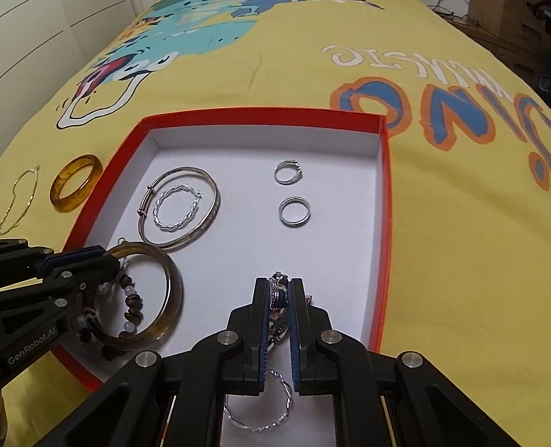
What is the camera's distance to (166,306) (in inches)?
5.64

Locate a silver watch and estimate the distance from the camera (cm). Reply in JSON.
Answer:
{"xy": [278, 298], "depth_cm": 12.0}

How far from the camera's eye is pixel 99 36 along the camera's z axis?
1008 mm

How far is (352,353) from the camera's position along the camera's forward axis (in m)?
0.07

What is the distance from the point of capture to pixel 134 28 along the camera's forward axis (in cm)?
79.6

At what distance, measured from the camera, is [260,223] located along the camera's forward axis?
16.9 centimetres

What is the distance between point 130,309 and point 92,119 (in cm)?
33.4

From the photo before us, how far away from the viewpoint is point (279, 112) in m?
0.17

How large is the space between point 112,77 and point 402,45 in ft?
1.83

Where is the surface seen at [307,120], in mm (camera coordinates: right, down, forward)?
(23, -72, 174)

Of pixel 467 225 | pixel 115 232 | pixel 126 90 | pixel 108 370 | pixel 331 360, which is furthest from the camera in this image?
pixel 126 90

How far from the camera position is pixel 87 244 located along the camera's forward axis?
6.43 inches

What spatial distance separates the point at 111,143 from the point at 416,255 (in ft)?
1.06

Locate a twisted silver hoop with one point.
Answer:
(289, 399)

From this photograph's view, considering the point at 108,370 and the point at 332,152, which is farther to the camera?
the point at 332,152

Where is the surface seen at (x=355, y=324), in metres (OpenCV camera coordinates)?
(0.042, 0.054, 0.128)

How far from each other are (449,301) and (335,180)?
11.0 cm

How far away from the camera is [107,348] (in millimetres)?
130

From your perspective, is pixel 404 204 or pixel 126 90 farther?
pixel 126 90
